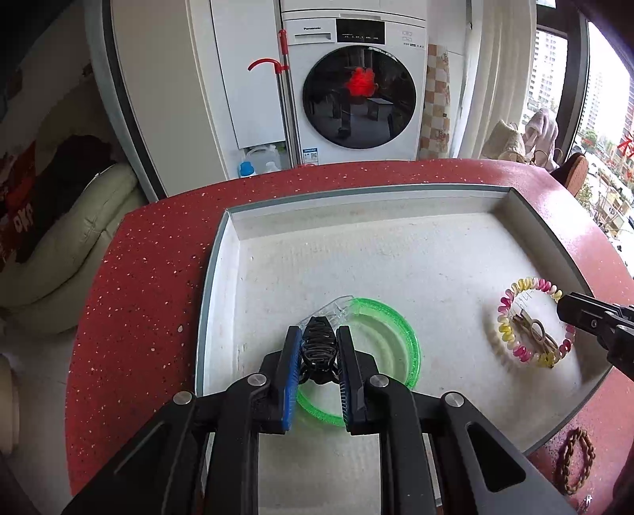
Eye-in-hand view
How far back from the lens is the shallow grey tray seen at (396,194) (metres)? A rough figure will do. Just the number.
0.19

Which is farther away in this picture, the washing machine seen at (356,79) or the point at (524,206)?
washing machine seen at (356,79)

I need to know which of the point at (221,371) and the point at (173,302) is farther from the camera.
point at (173,302)

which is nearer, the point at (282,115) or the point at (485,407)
point at (485,407)

